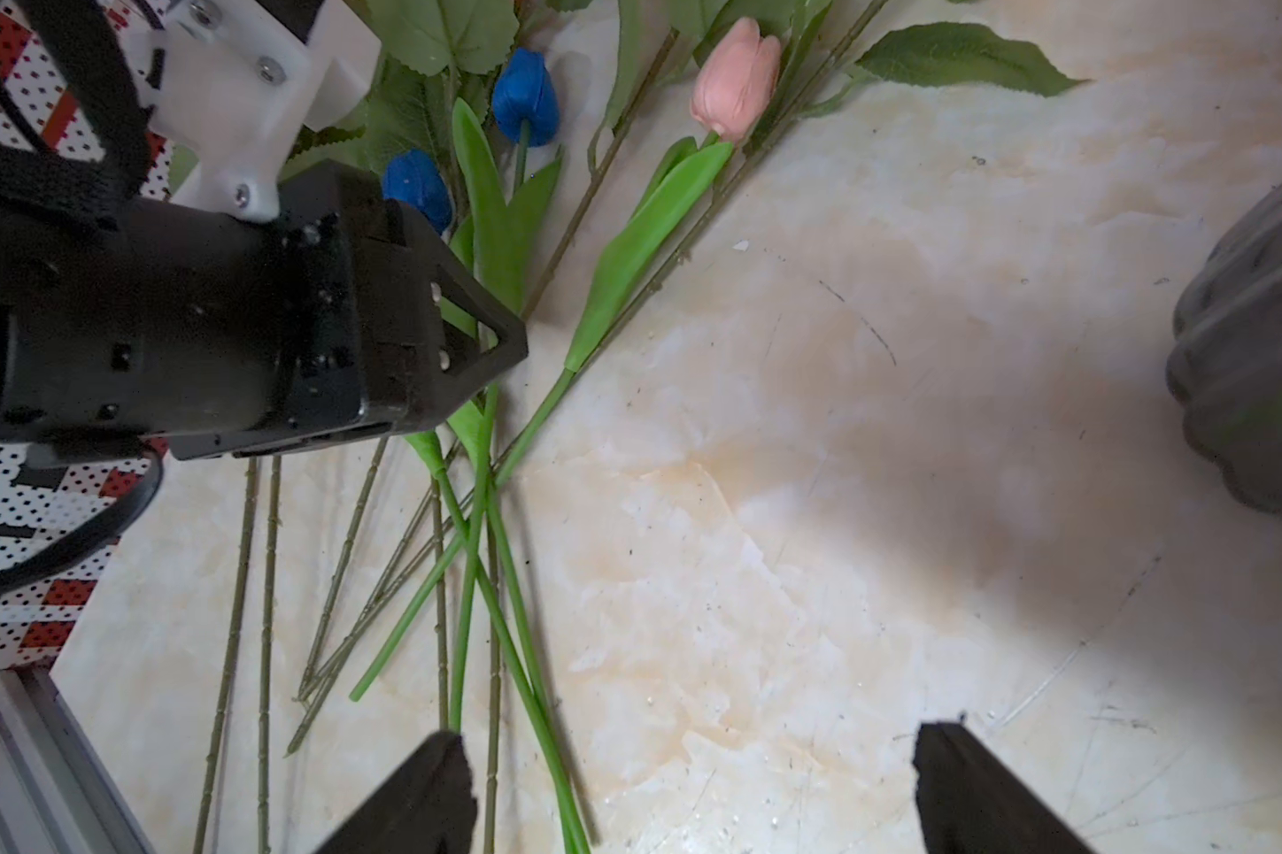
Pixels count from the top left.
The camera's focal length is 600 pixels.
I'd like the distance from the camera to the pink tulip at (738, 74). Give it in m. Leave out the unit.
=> 0.253
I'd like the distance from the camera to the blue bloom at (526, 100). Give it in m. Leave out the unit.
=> 0.304
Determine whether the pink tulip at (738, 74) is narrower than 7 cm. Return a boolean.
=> True
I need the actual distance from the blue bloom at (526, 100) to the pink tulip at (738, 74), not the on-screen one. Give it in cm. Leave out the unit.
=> 11.8
